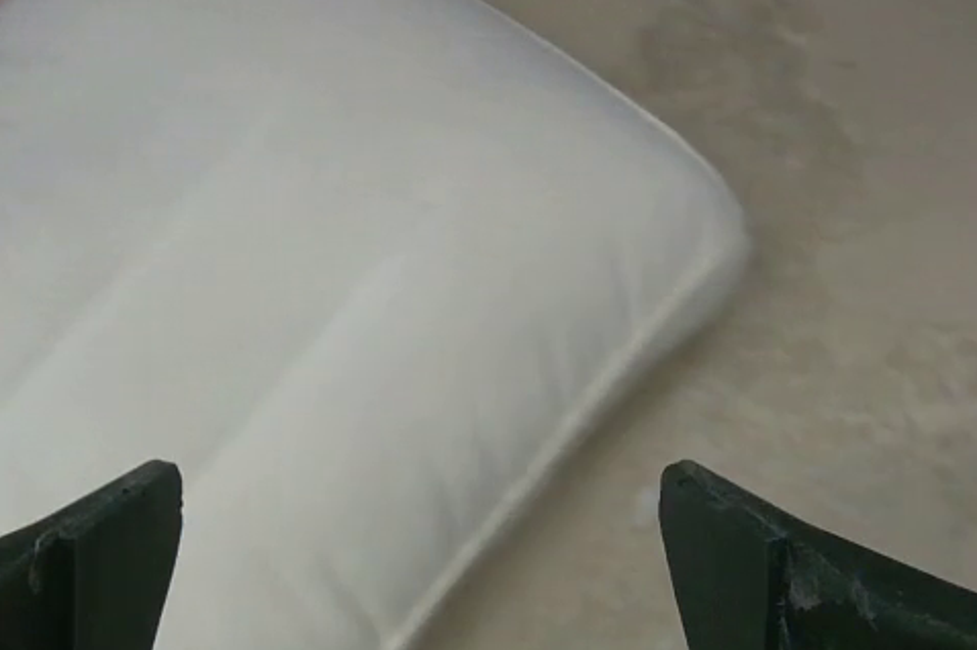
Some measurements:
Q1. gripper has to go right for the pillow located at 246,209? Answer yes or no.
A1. no

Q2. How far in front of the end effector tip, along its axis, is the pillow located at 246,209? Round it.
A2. 14 cm

